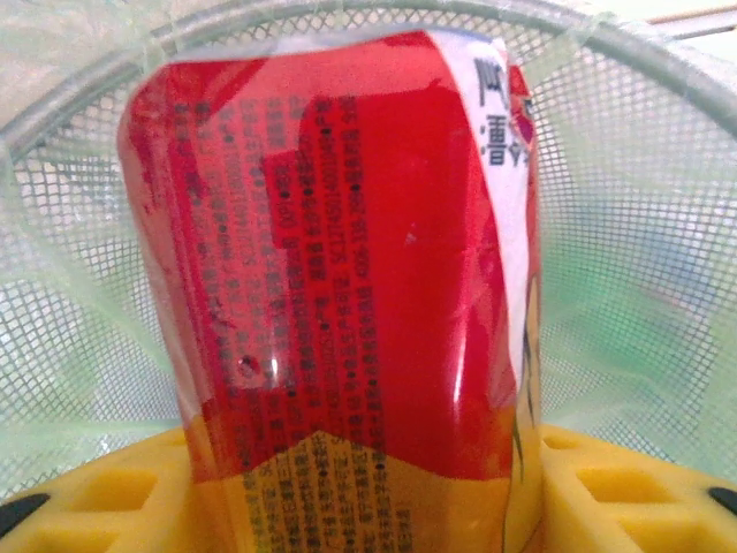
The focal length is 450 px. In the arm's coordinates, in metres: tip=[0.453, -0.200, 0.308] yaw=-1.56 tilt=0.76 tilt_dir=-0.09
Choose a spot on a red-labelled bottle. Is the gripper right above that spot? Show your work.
Red-labelled bottle: at (346, 287)
Going straight down, the gripper lands at: (376, 444)
Gap right in the image ≈ -0.008 m
Gap up in the image ≈ 0.020 m
Image right, in the arm's axes = (cos(yaw), sin(yaw)) = (cos(-1.56), sin(-1.56)) = (0.011, -1.000)
Image up, in the arm's axes = (-sin(yaw), cos(yaw)) = (1.000, 0.011)
Move = gap right · image right + gap up · image up = -0.008 · (0.011, -1.000) + 0.020 · (1.000, 0.011) = (0.020, 0.008) m
Target = tip + move = (0.453, -0.200) + (0.020, 0.008) = (0.473, -0.192) m
Distance to move = √(0.020² + 0.008²) = 0.022 m
Lined up (within 0.02 m)? 0.022 ≥ 0.02, so no
